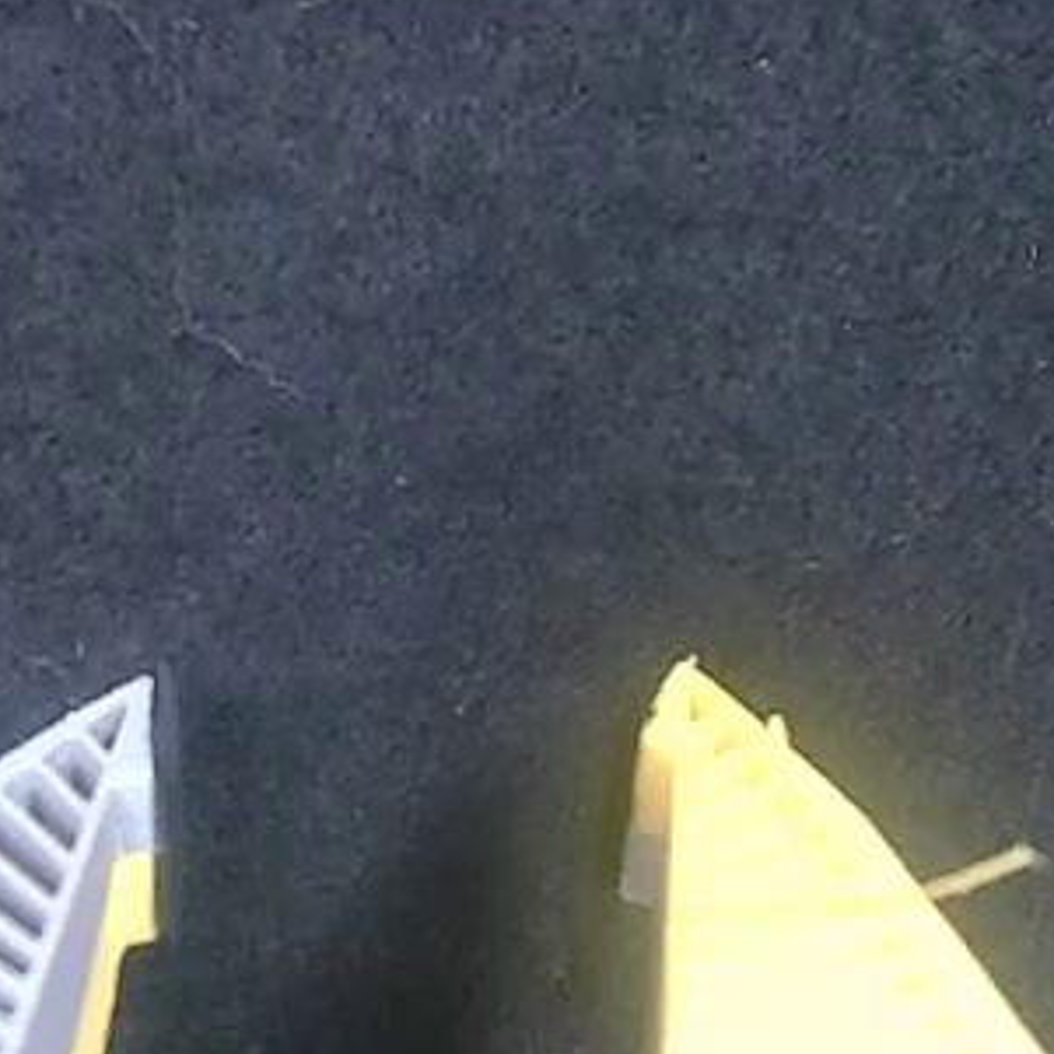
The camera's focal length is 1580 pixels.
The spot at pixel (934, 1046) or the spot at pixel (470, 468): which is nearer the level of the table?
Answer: the spot at pixel (470, 468)
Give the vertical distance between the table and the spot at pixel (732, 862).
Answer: 1.9 inches
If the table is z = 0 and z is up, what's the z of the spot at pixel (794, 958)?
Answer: 2.3 inches
